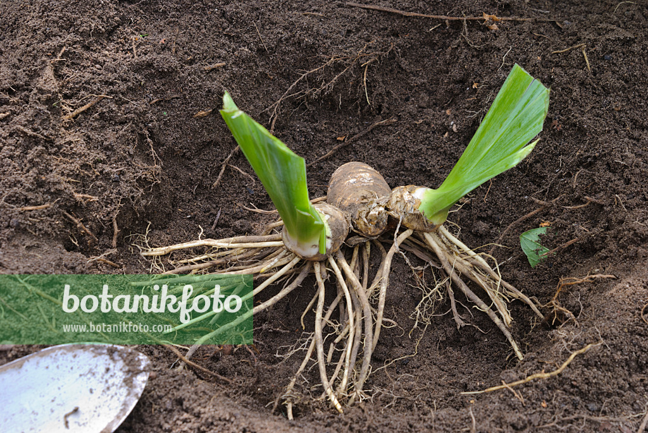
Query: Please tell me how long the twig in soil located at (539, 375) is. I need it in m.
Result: 0.08 m
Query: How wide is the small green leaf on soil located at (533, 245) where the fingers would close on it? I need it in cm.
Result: 2 cm
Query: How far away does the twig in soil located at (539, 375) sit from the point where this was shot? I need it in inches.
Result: 13 in
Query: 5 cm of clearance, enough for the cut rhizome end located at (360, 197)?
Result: yes
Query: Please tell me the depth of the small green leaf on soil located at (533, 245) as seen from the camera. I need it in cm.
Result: 43 cm
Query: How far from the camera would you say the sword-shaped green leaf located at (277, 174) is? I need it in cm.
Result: 33 cm
